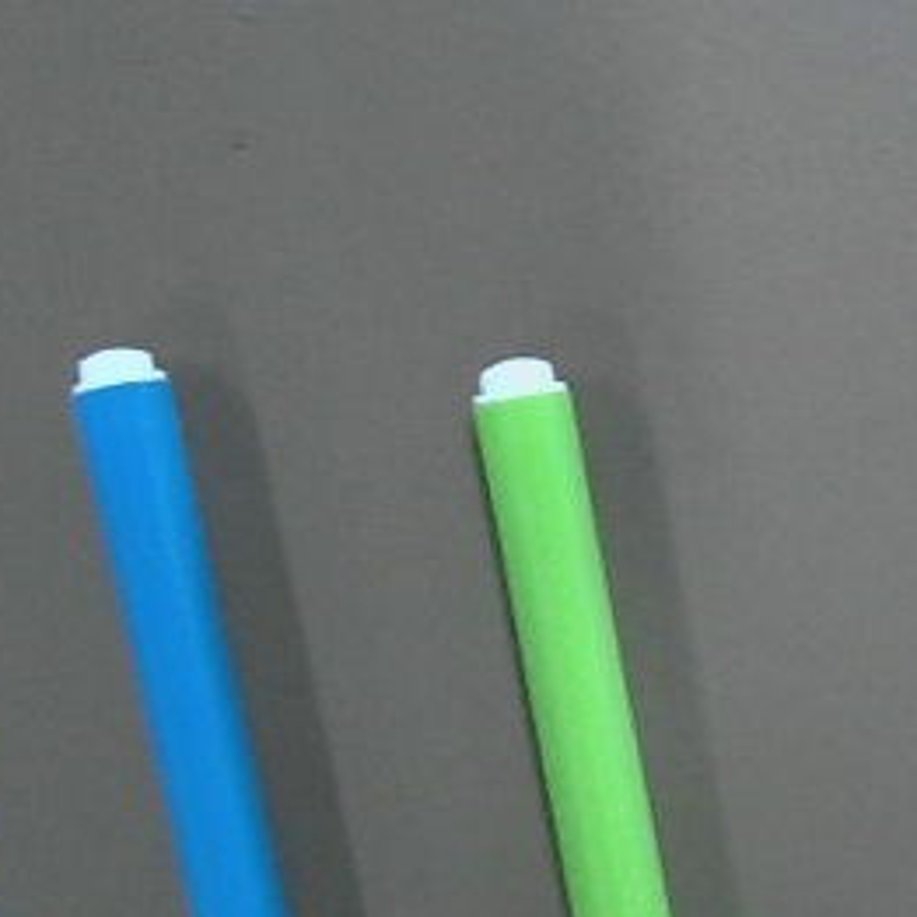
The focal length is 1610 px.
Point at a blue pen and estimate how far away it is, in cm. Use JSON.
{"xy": [124, 404], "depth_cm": 25.6}
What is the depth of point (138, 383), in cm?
25.7
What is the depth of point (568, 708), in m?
0.254
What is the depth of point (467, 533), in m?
0.267
